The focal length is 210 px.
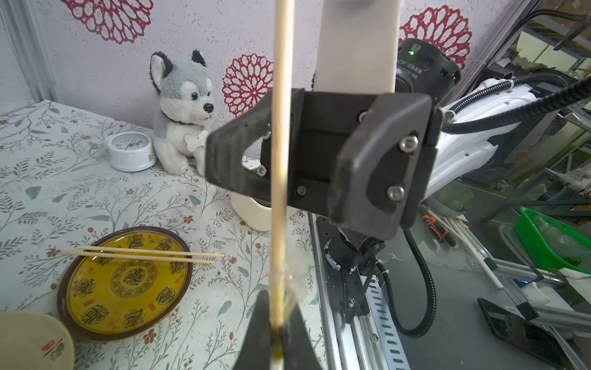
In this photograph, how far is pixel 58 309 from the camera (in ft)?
0.813

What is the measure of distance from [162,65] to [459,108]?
45.3cm

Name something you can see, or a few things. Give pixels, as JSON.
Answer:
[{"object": "disposable chopsticks", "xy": [281, 127]}, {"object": "crinkled packaging", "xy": [293, 283]}]

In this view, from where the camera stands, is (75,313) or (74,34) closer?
(75,313)

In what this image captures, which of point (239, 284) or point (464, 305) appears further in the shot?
point (464, 305)

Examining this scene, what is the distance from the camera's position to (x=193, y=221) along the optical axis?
0.400 meters

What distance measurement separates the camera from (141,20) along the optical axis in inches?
18.50

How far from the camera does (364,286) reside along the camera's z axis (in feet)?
1.234

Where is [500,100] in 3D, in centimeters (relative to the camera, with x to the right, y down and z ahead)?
(25.0, -8.8, 23.6)

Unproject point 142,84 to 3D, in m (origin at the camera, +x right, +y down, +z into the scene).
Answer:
(-0.368, -0.244, 0.551)

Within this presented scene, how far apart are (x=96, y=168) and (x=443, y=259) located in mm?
836

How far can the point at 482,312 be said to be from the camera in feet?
1.469

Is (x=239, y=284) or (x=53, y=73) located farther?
(x=53, y=73)

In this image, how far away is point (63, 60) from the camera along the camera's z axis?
0.519 metres

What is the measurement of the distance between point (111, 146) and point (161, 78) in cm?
17.4

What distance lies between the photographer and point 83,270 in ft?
0.939

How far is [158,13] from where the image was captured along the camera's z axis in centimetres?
46.2

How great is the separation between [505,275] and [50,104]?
1289 mm
